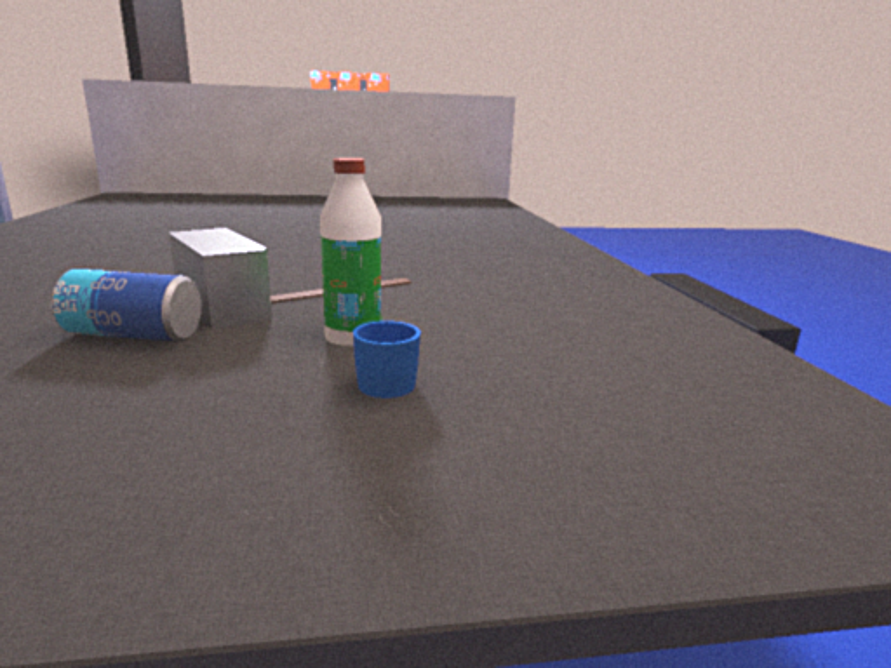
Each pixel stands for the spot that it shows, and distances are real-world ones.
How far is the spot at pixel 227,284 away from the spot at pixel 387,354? 24.9 cm
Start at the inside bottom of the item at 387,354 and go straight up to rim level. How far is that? 4.1 cm
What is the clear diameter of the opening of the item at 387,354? 5.0 cm
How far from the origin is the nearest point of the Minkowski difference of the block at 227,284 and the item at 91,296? 0.7 cm
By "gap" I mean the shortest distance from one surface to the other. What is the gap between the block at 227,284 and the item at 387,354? 19.3 cm
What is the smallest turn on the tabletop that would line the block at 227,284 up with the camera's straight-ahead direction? 38°
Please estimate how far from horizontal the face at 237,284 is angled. 90°
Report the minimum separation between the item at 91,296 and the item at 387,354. 19.6 cm
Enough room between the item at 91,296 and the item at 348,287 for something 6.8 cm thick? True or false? true
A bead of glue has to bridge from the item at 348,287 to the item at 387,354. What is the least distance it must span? 7.2 cm
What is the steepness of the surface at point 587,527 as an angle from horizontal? 0°
